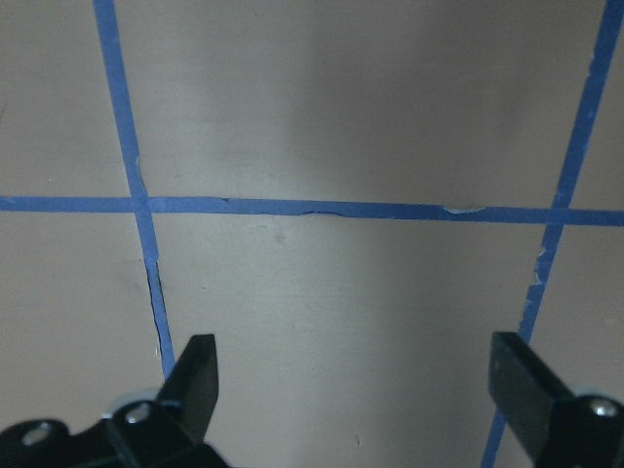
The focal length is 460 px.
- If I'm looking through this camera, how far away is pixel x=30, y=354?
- Around 326 mm.
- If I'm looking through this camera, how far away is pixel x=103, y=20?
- Around 223 mm.
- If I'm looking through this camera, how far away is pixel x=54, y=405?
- Around 349 mm.
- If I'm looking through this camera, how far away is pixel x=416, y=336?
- Around 300 mm.
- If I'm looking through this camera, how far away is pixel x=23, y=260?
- Around 290 mm.
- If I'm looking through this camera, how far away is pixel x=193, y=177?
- Around 258 mm.
